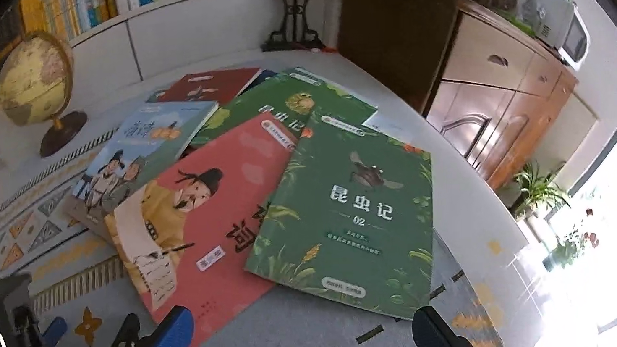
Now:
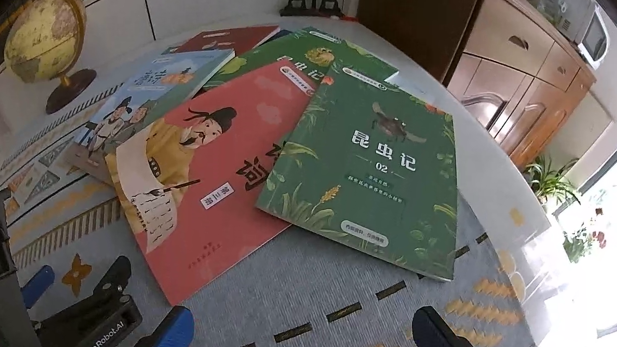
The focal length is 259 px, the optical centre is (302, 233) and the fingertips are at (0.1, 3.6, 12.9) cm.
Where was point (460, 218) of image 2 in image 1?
[436, 260]
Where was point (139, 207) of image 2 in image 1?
[141, 269]
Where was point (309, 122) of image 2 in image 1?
[290, 182]
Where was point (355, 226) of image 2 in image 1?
[335, 282]
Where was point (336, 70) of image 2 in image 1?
[316, 120]
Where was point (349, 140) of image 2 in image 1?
[328, 196]
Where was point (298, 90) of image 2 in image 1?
[279, 146]
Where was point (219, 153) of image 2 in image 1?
[209, 216]
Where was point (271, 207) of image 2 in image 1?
[259, 269]
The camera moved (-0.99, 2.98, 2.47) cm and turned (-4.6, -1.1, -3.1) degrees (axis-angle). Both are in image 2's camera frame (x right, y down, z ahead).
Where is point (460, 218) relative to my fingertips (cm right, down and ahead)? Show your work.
In image 1: (436, 260)
Lens distortion: too large to triangulate
Depth ~ 21.4 cm
Right of the camera ~ 15.2 cm
Down from the camera ~ -1.4 cm
Offset = (right, down, depth) - fingertips = (15.2, -1.4, 21.4) - (0.1, 3.6, 12.9) = (15.1, -5.0, 8.5) cm
Between the fingers? no
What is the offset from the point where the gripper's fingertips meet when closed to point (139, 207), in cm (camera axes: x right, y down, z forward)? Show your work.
In image 1: (141, 269)
Lens distortion: too large to triangulate
Depth ~ 18.4 cm
Right of the camera ~ -13.6 cm
Down from the camera ~ -2.2 cm
Offset = (right, down, depth) - fingertips = (-13.6, -2.2, 18.4) - (0.1, 3.6, 12.9) = (-13.7, -5.8, 5.5) cm
Between the fingers? no
